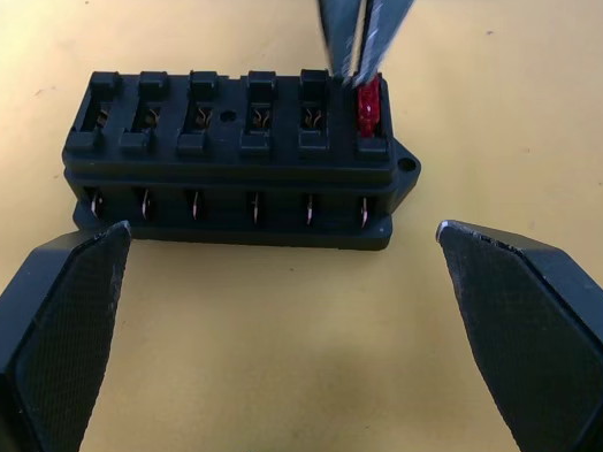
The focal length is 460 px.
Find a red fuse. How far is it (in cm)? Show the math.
Position in the image: (367, 108)
Edge pixels: (367, 84), (370, 136)
Apparent size = sqrt((370 - 367)^2 + (136 - 84)^2) = 52 px
True size ≈ 1.4 cm
Distance from the camera = focal length * true size / apparent size = 460 * 1.4 / 52 = 12.4 cm
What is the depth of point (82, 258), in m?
0.08
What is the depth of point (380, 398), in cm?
10.7
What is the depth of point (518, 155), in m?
0.14
